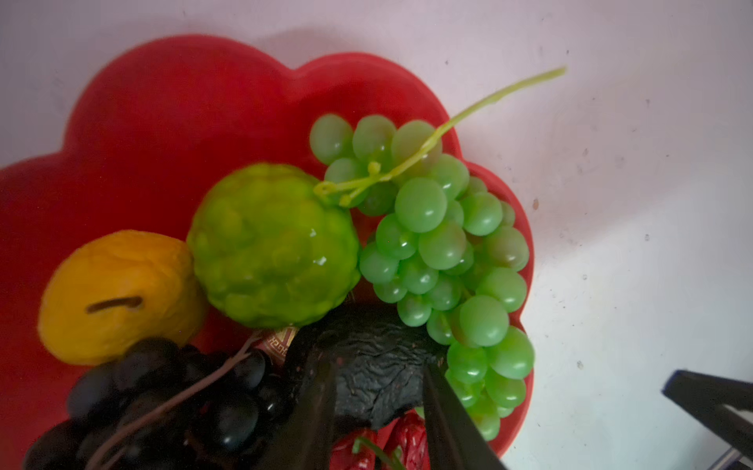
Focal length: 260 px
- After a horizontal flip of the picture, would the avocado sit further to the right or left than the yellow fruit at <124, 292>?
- Left.
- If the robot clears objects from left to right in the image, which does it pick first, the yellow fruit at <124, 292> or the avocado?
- The yellow fruit.
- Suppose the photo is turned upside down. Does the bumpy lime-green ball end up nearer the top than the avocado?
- No.
